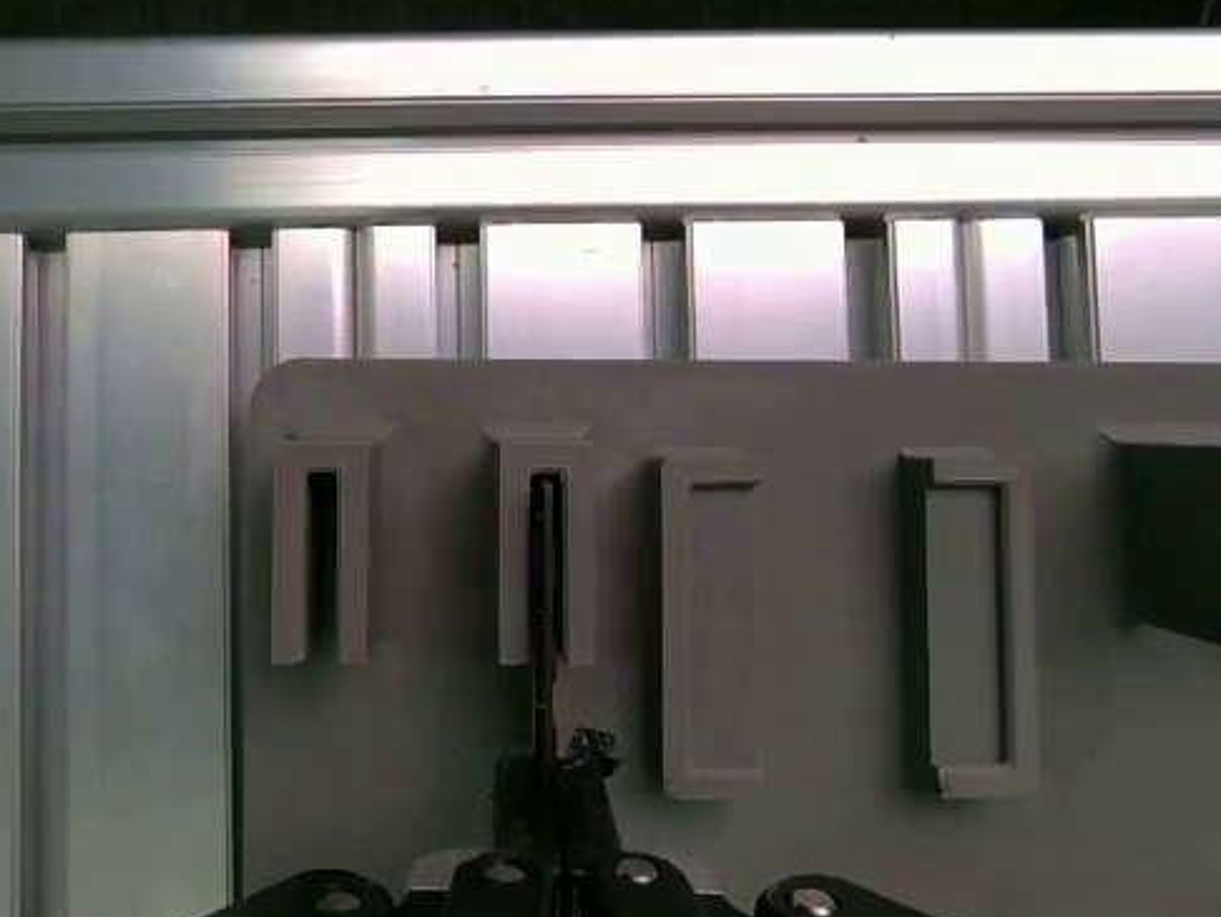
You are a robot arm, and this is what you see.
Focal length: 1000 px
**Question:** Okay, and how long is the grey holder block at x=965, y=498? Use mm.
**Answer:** 59 mm.

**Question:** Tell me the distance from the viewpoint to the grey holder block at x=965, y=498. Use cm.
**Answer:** 17.5 cm.

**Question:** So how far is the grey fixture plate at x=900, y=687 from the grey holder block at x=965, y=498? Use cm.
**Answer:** 3.7 cm.

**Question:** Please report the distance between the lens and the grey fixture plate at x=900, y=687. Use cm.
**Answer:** 18.2 cm.

